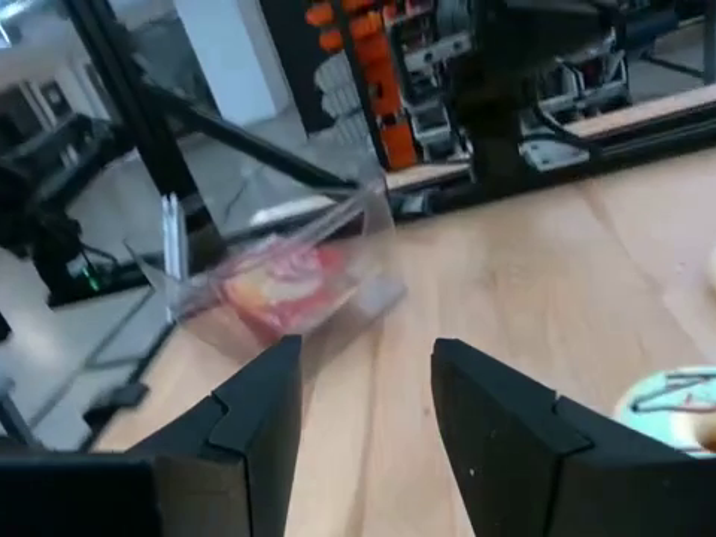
**Question:** Give me the depth of the point at (x=306, y=72).
Options: 352.3 centimetres | 239.4 centimetres
**Answer:** 352.3 centimetres

**Question:** Can you tell me whether the point at (x=615, y=84) or the point at (x=536, y=35) is closer to the camera?
Options: the point at (x=615, y=84) | the point at (x=536, y=35)
**Answer:** the point at (x=536, y=35)

**Question:** Estimate the distance between the camera and the point at (x=55, y=143).
Options: 21.9 centimetres | 36.6 centimetres | 61.2 centimetres | 102.3 centimetres
**Answer:** 61.2 centimetres

**Question:** How far does the camera sit from the point at (x=373, y=360)?
Options: 24.2 centimetres | 35.6 centimetres
**Answer:** 35.6 centimetres

